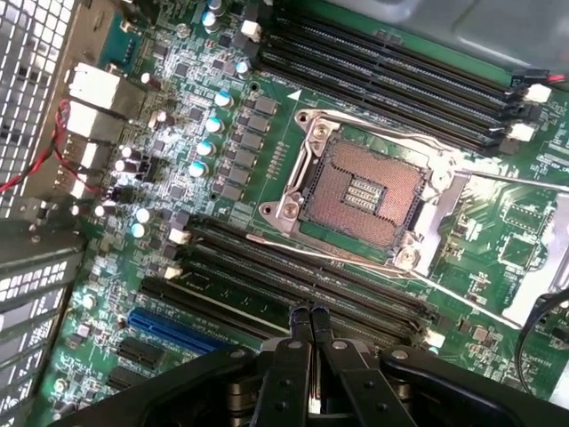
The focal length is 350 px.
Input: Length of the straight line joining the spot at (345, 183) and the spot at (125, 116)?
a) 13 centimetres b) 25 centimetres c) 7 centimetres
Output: a)
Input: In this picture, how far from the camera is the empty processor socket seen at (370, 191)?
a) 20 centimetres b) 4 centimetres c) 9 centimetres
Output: a)
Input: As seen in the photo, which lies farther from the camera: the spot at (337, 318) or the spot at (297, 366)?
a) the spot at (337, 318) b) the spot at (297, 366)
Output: a)
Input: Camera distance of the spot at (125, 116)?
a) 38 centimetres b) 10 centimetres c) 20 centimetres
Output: c)
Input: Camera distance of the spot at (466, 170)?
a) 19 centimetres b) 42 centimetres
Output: a)
